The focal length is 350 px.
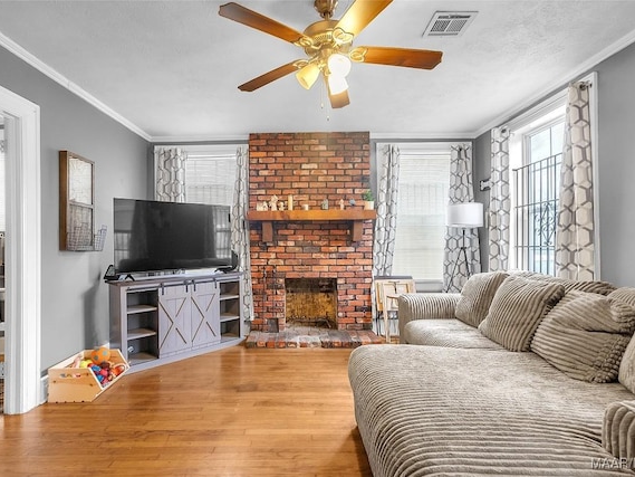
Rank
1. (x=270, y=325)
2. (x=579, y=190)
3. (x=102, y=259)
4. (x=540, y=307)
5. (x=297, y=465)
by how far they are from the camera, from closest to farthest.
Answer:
1. (x=297, y=465)
2. (x=540, y=307)
3. (x=579, y=190)
4. (x=102, y=259)
5. (x=270, y=325)

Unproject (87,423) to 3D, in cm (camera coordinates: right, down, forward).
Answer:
(-148, 119, 221)

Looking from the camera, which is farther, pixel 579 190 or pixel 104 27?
pixel 579 190

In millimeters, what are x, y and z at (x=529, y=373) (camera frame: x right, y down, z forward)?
(1021, 652, 1729)

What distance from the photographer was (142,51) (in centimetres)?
236

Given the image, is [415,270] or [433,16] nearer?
[433,16]

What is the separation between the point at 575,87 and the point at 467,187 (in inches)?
70.2

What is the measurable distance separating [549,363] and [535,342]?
181mm

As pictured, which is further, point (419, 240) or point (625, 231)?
point (419, 240)

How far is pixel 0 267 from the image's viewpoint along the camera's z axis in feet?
9.47

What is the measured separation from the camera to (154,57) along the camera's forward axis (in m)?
2.44

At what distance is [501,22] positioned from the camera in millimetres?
2165

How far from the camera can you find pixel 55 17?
1.98m

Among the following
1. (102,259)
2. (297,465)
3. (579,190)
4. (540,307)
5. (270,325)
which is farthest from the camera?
(270,325)

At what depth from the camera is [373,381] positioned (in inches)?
63.9

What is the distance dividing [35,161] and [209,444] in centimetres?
226

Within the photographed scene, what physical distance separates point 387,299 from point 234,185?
2.32m

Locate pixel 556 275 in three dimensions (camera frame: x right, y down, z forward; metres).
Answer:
(1.93, 0.30, 2.91)

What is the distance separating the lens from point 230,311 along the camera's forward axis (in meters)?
4.15

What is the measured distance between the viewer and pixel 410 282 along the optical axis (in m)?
4.22

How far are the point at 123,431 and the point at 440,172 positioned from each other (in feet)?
13.8

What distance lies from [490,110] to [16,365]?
4.60 meters

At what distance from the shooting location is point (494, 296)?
258 cm
